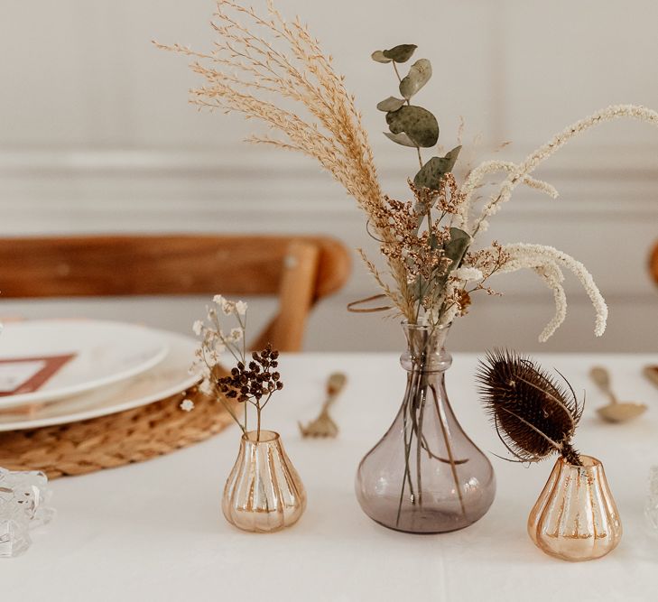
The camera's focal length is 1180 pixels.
What's nearer the camera in this picture, the spot at pixel (403, 434) or the spot at pixel (145, 465)?
Answer:
The closer one is the spot at pixel (403, 434).
Given the grey smoky glass vase at pixel (426, 451) and the spot at pixel (91, 458), return the one closer to the camera.
Answer:
Looks like the grey smoky glass vase at pixel (426, 451).
Report the depth value at the spot at pixel (404, 272).
Answer:
Approximately 759 millimeters.
How far off is the grey smoky glass vase at pixel (426, 451) from the spot at pixel (91, 458)?
Answer:
About 281 millimeters, straight-line.
How far apart, point to point, are the spot at pixel (403, 434) and the spot at pixel (145, 465)?
Answer:
About 241 millimeters apart.
